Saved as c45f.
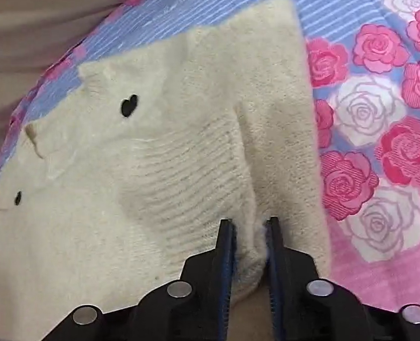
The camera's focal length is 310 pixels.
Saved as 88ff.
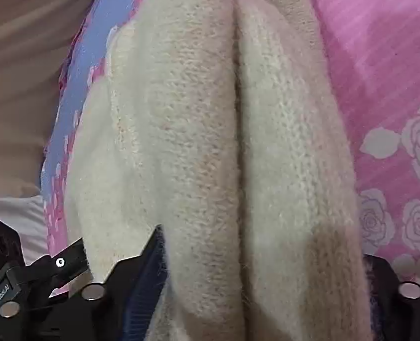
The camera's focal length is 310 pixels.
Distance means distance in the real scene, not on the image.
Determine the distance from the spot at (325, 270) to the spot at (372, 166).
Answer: 1.9 inches
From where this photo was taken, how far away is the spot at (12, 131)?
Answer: 28.5 inches
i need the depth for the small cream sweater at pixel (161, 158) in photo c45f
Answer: 6.9 inches
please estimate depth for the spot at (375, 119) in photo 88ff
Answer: 3.8 inches
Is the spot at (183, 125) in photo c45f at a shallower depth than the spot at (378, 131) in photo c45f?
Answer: no
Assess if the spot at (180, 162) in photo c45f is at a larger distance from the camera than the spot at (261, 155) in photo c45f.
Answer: yes
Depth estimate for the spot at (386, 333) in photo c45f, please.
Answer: 2.4 inches
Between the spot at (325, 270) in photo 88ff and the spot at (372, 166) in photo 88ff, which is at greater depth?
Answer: the spot at (372, 166) in photo 88ff
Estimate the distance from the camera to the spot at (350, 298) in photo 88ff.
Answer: 2.6 inches
